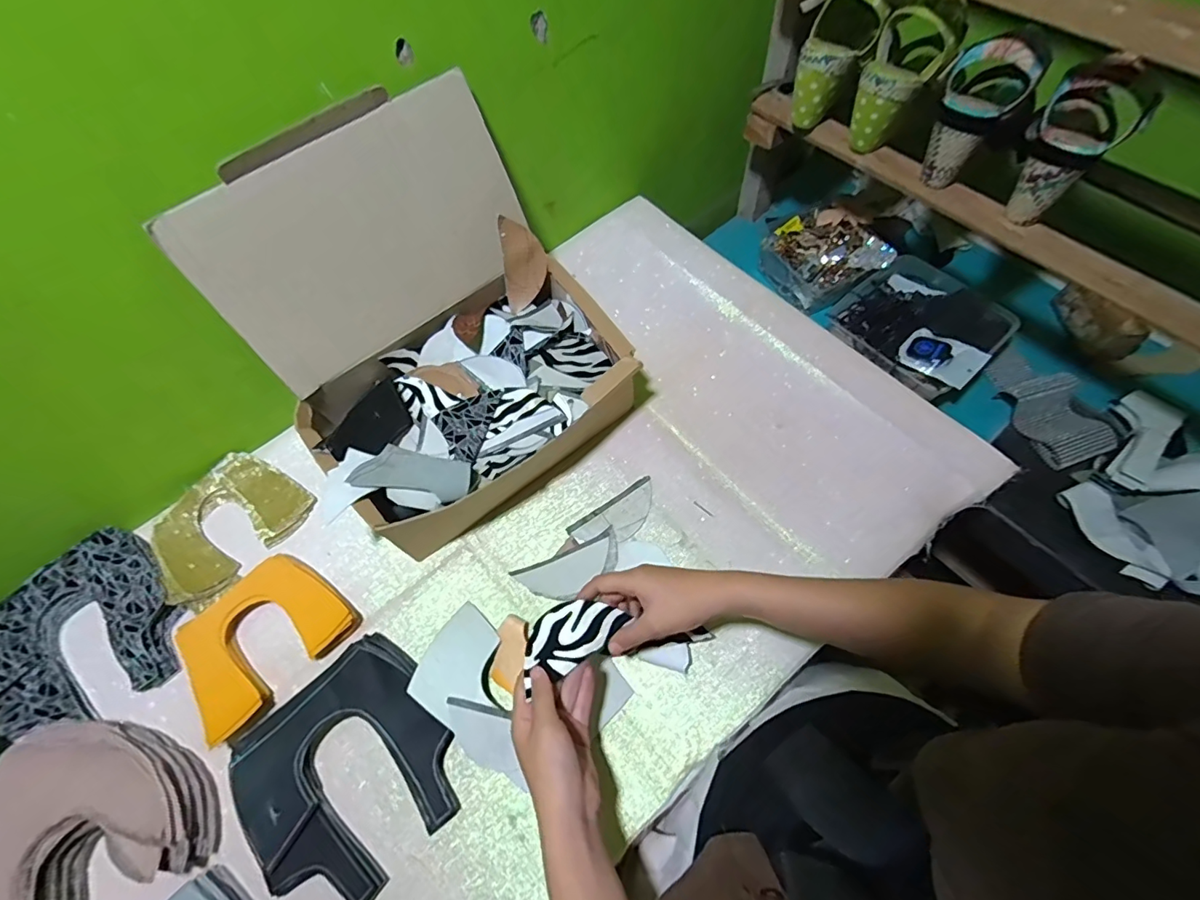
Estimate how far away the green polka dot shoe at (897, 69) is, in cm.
59.6
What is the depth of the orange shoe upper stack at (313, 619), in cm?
54.2
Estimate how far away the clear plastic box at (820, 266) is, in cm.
83.8
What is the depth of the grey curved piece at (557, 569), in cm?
55.9
